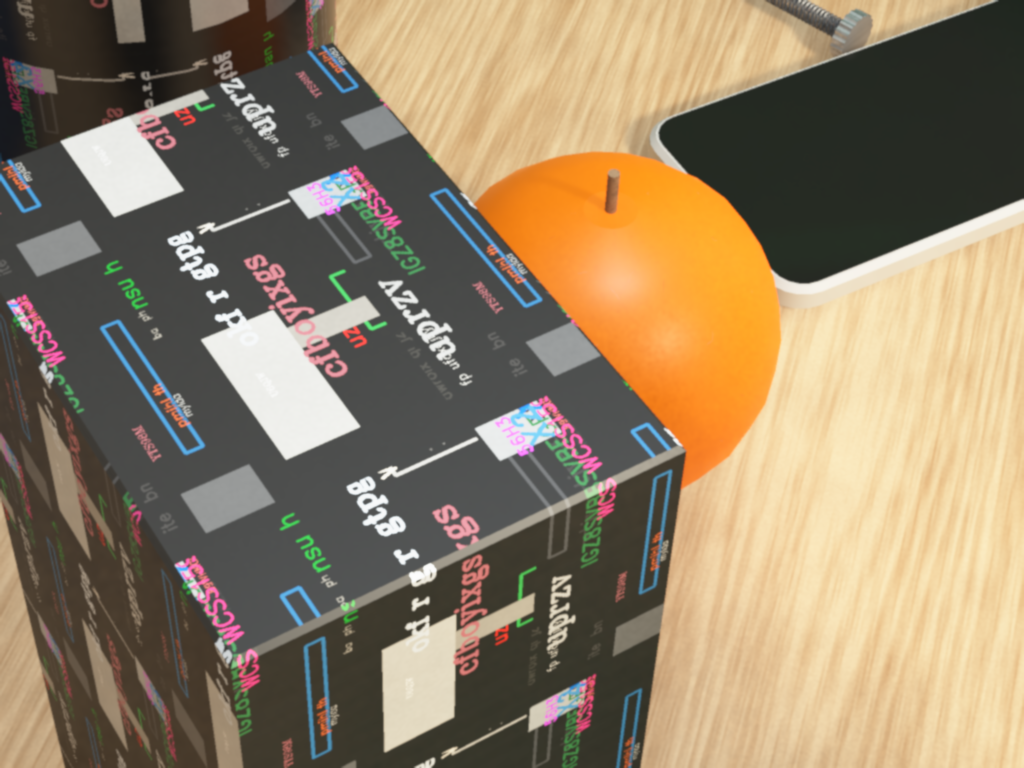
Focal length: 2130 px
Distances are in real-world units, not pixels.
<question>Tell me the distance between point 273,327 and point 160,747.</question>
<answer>about 70 millimetres</answer>
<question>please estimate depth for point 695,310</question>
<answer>about 431 millimetres</answer>
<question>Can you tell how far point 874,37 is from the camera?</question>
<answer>about 590 millimetres</answer>
